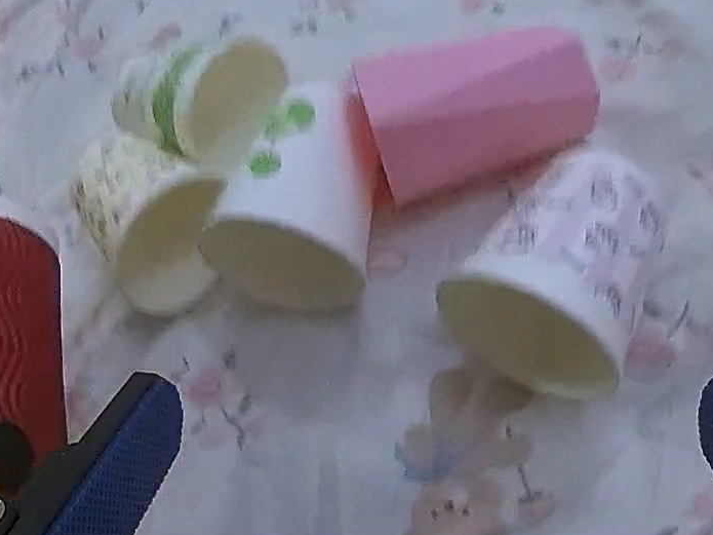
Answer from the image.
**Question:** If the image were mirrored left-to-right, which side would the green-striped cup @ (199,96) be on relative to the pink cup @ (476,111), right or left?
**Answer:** right

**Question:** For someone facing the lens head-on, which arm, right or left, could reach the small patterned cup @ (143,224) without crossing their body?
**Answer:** right

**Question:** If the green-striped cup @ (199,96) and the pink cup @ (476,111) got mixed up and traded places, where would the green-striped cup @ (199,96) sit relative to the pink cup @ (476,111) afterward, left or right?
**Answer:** right

